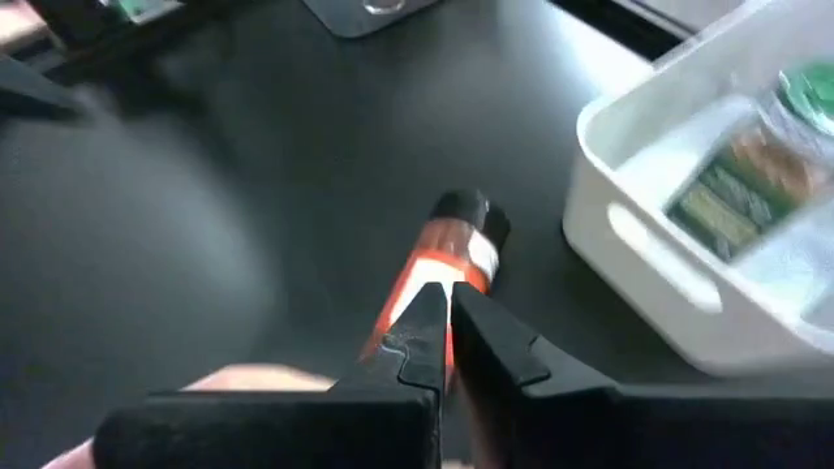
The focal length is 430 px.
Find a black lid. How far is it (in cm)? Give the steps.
Position in the image: (464, 206)
Opposite edges: (440, 197), (510, 231)
Span in the image = √((510 - 440)² + (231 - 197)²) = 78 px
Real span ≈ 4.5 cm
Depth = focal length · real span / span in the image = 430 · 4.5 / 78 = 24.8 cm
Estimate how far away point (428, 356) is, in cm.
6.8
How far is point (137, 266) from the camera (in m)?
0.276
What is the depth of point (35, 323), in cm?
26.1
